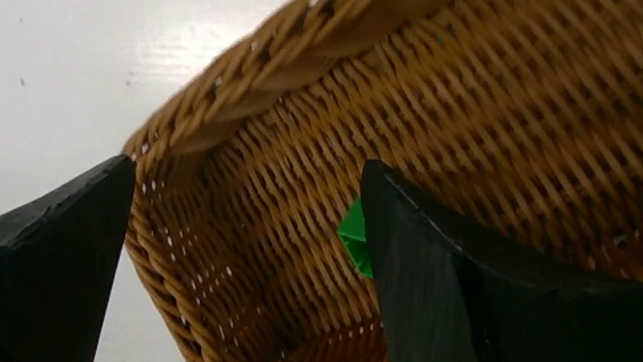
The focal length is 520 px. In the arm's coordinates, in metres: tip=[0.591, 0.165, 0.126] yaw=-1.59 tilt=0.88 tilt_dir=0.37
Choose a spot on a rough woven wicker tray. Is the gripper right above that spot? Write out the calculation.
Rough woven wicker tray: pixel (487, 48)
Where the gripper would land: (339, 130)
Offset right in the image ≈ 0.059 m
Offset up in the image ≈ 0.035 m
Image right, in the arm's axes = (cos(yaw), sin(yaw)) = (cos(-1.59), sin(-1.59)) = (-0.019, -1.000)
Image up, in the arm's axes = (-sin(yaw), cos(yaw)) = (1.000, -0.019)
Move = offset right * image right + offset up * image up = 0.059 * (-0.019, -1.000) + 0.035 * (1.000, -0.019) = (0.034, -0.060) m
Goal = tip + move = (0.591, 0.165) + (0.034, -0.060) = (0.625, 0.105) m
Length of the move = sqrt(0.034^2 + (-0.060)^2) = 0.069 m
Lined up (within 0.02 m)? 0.069 >= 0.02, so no
